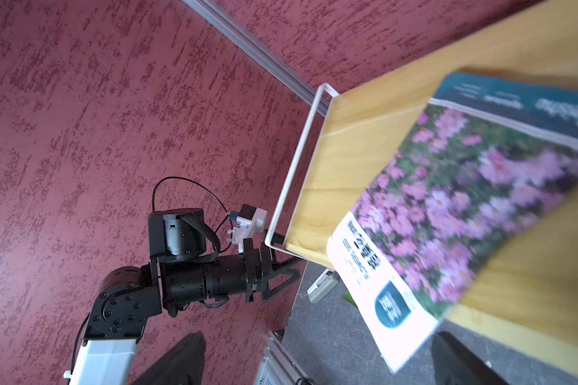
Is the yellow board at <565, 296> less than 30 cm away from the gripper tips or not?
yep
